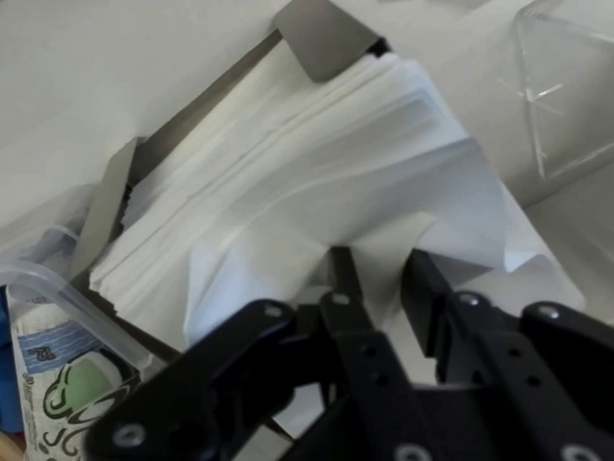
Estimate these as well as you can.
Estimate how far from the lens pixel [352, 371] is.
90 mm
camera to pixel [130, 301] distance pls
149 mm
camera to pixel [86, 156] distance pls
251 mm
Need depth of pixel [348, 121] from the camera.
140 mm
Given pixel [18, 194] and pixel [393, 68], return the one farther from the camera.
pixel [18, 194]
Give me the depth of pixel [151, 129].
250 mm
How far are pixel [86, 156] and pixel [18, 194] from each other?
45 mm
